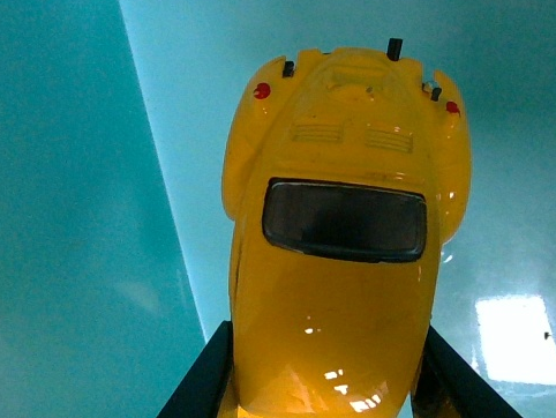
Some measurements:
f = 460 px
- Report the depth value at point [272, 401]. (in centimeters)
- I'd estimate 8.0cm.
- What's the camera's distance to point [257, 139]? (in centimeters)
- It's about 8.5cm away.
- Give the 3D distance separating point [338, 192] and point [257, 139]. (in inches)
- Estimated: 0.8in.
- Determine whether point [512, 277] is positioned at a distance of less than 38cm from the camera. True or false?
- true
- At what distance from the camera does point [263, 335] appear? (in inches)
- The camera is 3.1in from point [263, 335].
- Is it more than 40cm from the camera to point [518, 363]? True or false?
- false
